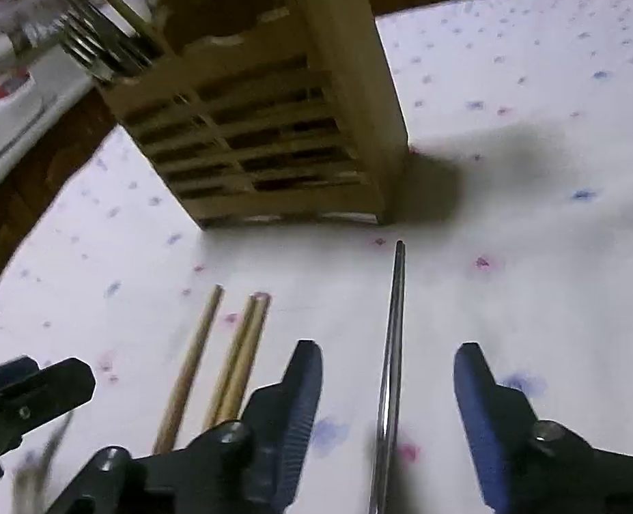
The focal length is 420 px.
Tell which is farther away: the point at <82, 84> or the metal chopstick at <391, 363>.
point at <82, 84>
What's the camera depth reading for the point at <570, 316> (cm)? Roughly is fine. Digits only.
14
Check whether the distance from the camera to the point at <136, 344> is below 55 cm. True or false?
true
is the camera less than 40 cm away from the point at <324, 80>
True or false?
true
